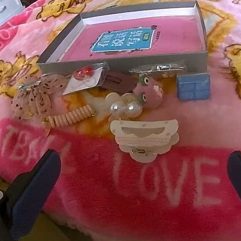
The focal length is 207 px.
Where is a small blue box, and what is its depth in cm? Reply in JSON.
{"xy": [194, 86], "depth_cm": 25.8}
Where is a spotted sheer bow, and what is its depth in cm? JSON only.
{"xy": [32, 98], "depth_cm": 27.6}
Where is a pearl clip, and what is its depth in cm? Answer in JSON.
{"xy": [124, 108], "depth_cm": 25.3}
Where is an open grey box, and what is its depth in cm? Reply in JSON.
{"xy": [199, 19], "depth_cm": 38.9}
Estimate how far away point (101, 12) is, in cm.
49.3
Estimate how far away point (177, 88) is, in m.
0.268
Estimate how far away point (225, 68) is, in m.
0.309
